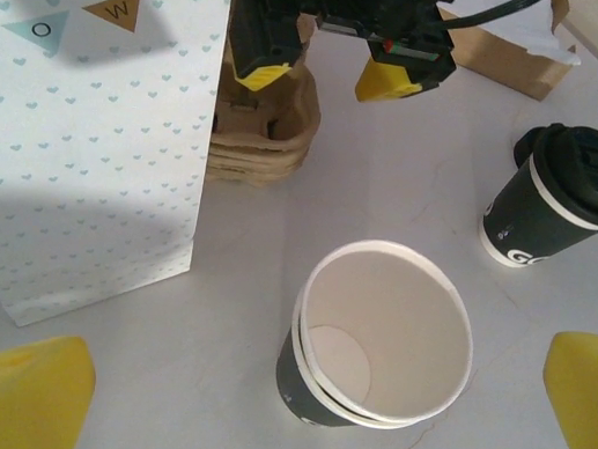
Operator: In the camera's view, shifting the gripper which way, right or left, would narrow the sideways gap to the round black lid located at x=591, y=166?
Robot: Right
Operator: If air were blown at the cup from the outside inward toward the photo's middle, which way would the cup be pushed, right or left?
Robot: Left
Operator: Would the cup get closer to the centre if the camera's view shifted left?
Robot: No
